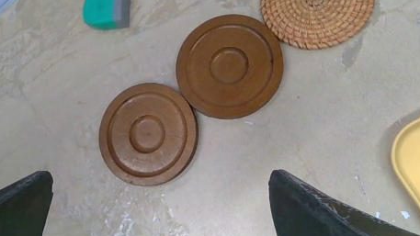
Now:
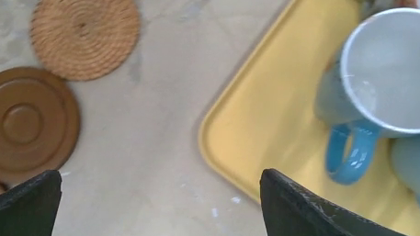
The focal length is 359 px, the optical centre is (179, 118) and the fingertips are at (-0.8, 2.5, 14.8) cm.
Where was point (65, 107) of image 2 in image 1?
[272, 65]
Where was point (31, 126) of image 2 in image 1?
[235, 70]
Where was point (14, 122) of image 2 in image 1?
[221, 61]
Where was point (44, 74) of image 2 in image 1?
[264, 29]
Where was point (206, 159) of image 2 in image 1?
[392, 164]
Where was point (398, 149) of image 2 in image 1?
out of view
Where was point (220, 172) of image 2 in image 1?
[402, 181]
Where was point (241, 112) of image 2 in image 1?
out of view
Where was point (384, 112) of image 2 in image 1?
out of view
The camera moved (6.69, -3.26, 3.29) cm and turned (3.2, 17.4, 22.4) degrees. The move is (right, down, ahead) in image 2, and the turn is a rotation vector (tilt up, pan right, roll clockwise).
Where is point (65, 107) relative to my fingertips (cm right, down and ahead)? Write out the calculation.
Same point in image 1: (272, 65)
Lens distortion: small
Corrected for the turn = (272, 65) rotated by (-3.2, -17.4, -22.4) degrees = (141, 76)
Shift in x = 141 - 65 = 76 px
Pixels from centre = 141 - 179 = -38 px
Depth = (focal length · move right - pixels from centre · move ahead) / shift = (359 · 6.69 - (-38) · 3.29) / 76 = (2401.71 - (-125.02)) / 76 = 2526.73 / 76 = 33.2 cm
Right of the camera = (x - centre x) · depth / focal length = (65 - 179) · 33.2 / 359 = -10.5 cm
Down from the camera = (y - centre y) · depth / focal length = (107 - 118) · 33.2 / 359 = -1.0 cm
From the fingertips = (right, down, depth) - fingertips = (-10.5, -1.0, 33.2) - (-0.8, 2.5, 14.8) = (-9.7, -3.5, 18.4) cm
Would the fingertips close on that exact spot? no
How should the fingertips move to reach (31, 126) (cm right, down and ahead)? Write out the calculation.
Same point in image 1: (235, 70)
Lens distortion: small
Corrected for the turn = (235, 70) rotated by (-3.2, -17.4, -22.4) degrees = (109, 93)
Shift in x = 109 - 31 = 78 px
Pixels from centre = 109 - 179 = -70 px
Depth = (focal length · move right - pixels from centre · move ahead) / shift = (359 · 6.69 - (-70) · 3.29) / 78 = (2401.71 - (-230.3)) / 78 = 2632.01 / 78 = 33.7 cm
Right of the camera = (x - centre x) · depth / focal length = (31 - 179) · 33.7 / 359 = -13.9 cm
Down from the camera = (y - centre y) · depth / focal length = (126 - 118) · 33.7 / 359 = 0.8 cm
From the fingertips = (right, down, depth) - fingertips = (-13.9, 0.8, 33.7) - (-0.8, 2.5, 14.8) = (-13.1, -1.7, 18.9) cm
Would the fingertips close on that exact spot? no
